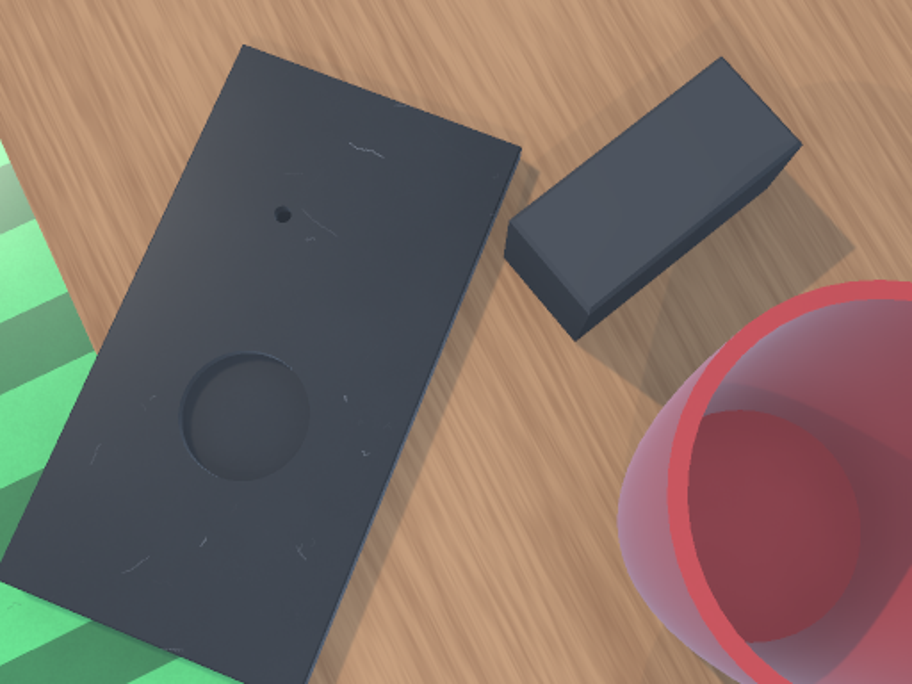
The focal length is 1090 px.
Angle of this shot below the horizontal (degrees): 78
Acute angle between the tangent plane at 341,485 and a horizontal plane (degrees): 0
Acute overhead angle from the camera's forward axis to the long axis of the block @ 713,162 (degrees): 52
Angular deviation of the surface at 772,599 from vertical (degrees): 90
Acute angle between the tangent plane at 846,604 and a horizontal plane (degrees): 82
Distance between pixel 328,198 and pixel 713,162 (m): 0.09
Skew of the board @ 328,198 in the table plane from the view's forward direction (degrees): 22
